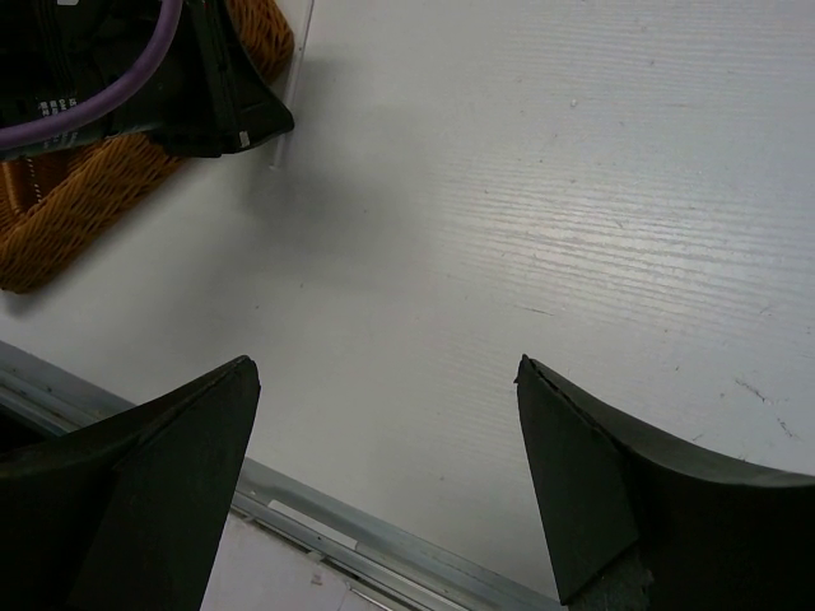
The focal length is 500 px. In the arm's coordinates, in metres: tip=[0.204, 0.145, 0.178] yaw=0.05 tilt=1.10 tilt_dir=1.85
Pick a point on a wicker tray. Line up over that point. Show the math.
Wicker tray: at (60, 197)
Going straight down, the gripper lands at: (509, 381)
Gap right in the image ~ -0.338 m
Gap up in the image ~ 0.144 m
Image right, in the arm's axes = (cos(yaw), sin(yaw)) = (cos(0.05), sin(0.05)) = (0.999, 0.050)
Image up, in the arm's axes = (-sin(yaw), cos(yaw)) = (-0.050, 0.999)
Move = gap right * image right + gap up * image up = -0.338 * (0.999, 0.050) + 0.144 * (-0.050, 0.999) = (-0.345, 0.127) m
Goal = tip + move = (0.204, 0.145) + (-0.345, 0.127) = (-0.141, 0.272) m
Length of the move = sqrt((-0.345)**2 + 0.127**2) = 0.368 m
Lined up already (within 0.02 m)? 0.368 >= 0.02, so no
